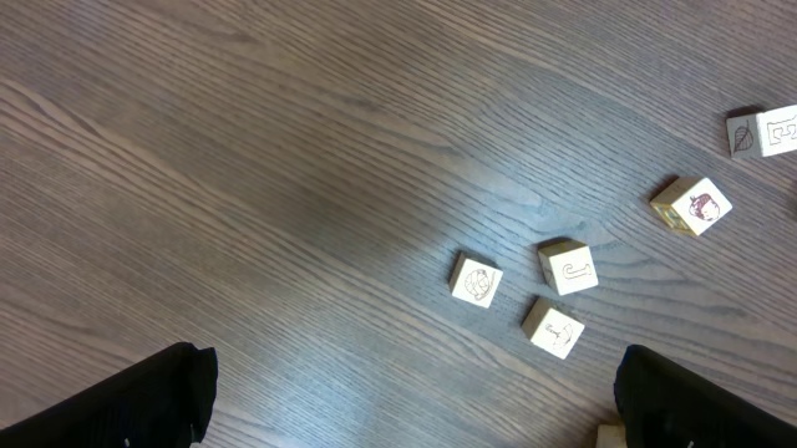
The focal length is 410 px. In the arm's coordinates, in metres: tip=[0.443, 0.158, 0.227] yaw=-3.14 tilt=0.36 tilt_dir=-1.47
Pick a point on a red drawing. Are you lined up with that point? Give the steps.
Red drawing: at (704, 209)
Going straight down, the gripper lands at: (409, 239)
Gap right in the picture ≈ 0.206 m
Gap up in the picture ≈ 0.029 m
Picture right, in the arm's axes = (cos(yaw), sin(yaw)) = (cos(-3.14), sin(-3.14)) = (-1.000, -0.002)
Picture up, in the arm's axes = (-sin(yaw), cos(yaw)) = (0.002, -1.000)
Move = gap right * picture right + gap up * picture up = 0.206 * (-1.000, -0.002) + 0.029 * (0.002, -1.000) = (-0.206, -0.029) m
Target = tip + move = (0.443, 0.158) + (-0.206, -0.029) = (0.237, 0.129) m
Distance to move = sqrt((-0.206)^2 + (-0.029)^2) = 0.208 m
Lined up (within 0.02 m)? 0.208 >= 0.02, so no
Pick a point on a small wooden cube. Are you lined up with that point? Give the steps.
Small wooden cube: at (565, 256)
Going straight down, the gripper lands at: (409, 239)
Gap right in the picture ≈ 0.113 m
Gap up in the picture ≈ -0.007 m
Picture right, in the arm's axes = (cos(yaw), sin(yaw)) = (cos(-3.14), sin(-3.14)) = (-1.000, -0.002)
Picture up, in the arm's axes = (-sin(yaw), cos(yaw)) = (0.002, -1.000)
Move = gap right * picture right + gap up * picture up = 0.113 * (-1.000, -0.002) + (-0.007) * (0.002, -1.000) = (-0.113, 0.007) m
Target = tip + move = (0.443, 0.158) + (-0.113, 0.007) = (0.330, 0.165) m
Distance to move = sqrt((-0.113)^2 + 0.007^2) = 0.113 m
Lined up (within 0.02 m)? 0.113 >= 0.02, so no
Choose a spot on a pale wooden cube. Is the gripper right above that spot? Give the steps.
Pale wooden cube: at (762, 132)
Going straight down, the gripper lands at: (409, 239)
Gap right in the picture ≈ 0.239 m
Gap up in the picture ≈ 0.082 m
Picture right, in the arm's axes = (cos(yaw), sin(yaw)) = (cos(-3.14), sin(-3.14)) = (-1.000, -0.002)
Picture up, in the arm's axes = (-sin(yaw), cos(yaw)) = (0.002, -1.000)
Move = gap right * picture right + gap up * picture up = 0.239 * (-1.000, -0.002) + 0.082 * (0.002, -1.000) = (-0.239, -0.082) m
Target = tip + move = (0.443, 0.158) + (-0.239, -0.082) = (0.204, 0.076) m
Distance to move = sqrt((-0.239)^2 + (-0.082)^2) = 0.253 m
Lined up (within 0.02 m)? 0.253 >= 0.02, so no
